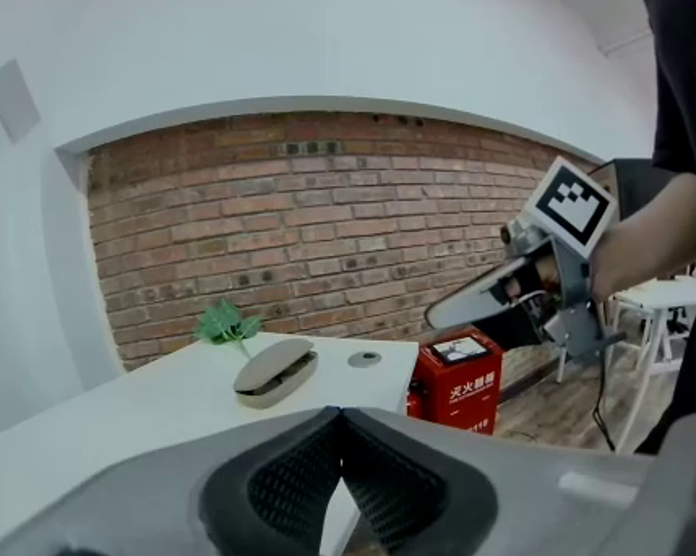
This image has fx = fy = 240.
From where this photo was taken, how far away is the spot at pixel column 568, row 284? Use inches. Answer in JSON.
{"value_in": 6.1}

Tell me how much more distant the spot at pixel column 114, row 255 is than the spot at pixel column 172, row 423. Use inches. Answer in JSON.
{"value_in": 13.2}

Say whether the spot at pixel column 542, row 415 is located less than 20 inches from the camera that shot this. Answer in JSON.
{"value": false}

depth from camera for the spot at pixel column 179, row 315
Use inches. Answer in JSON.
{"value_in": 27.8}

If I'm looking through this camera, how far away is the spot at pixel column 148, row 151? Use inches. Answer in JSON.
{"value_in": 24.7}

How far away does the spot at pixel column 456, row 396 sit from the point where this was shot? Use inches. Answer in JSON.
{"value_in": 32.1}

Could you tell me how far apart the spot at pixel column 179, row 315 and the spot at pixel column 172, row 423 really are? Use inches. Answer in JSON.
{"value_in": 20.4}

